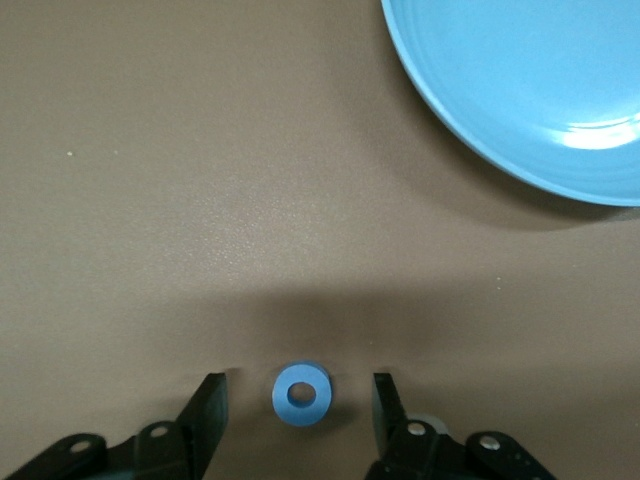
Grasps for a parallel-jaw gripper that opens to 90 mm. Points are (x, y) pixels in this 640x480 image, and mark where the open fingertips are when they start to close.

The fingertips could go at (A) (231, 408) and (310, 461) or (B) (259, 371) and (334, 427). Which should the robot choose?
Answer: B

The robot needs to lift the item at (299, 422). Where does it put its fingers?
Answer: [[246, 392], [355, 393]]

